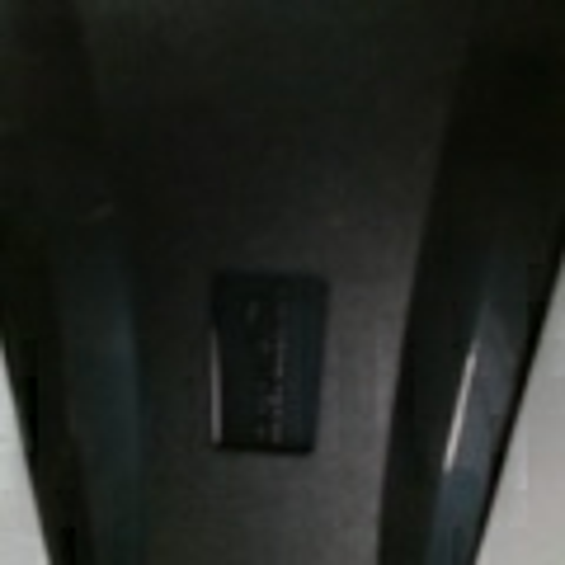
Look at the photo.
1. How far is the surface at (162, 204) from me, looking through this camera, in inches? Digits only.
2.3
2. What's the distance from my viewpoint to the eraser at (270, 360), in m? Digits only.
0.065
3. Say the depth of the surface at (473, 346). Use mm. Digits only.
64
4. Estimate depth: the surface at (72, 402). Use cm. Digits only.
6.9
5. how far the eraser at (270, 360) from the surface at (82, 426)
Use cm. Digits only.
2.1
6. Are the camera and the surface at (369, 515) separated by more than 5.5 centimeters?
Yes.
